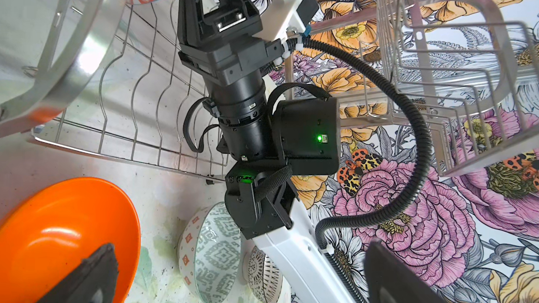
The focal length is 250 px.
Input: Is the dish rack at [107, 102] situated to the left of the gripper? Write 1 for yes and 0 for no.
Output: 1
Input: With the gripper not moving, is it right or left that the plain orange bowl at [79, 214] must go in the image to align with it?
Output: right
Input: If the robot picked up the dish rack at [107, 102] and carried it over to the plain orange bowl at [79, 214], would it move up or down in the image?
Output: down
